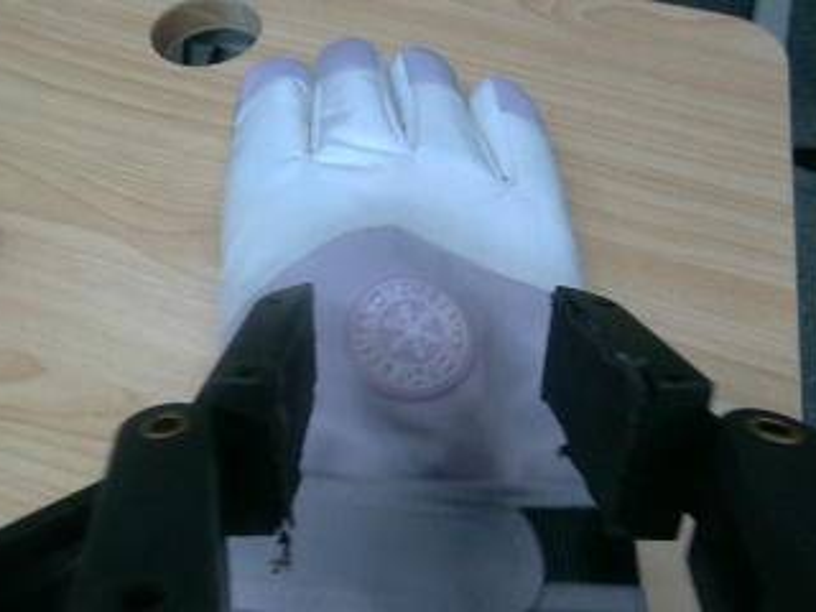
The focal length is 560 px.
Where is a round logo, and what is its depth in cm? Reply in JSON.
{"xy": [409, 322], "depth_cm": 12.9}
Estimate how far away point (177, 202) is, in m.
0.203
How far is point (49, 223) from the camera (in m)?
0.199
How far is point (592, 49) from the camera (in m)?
0.244
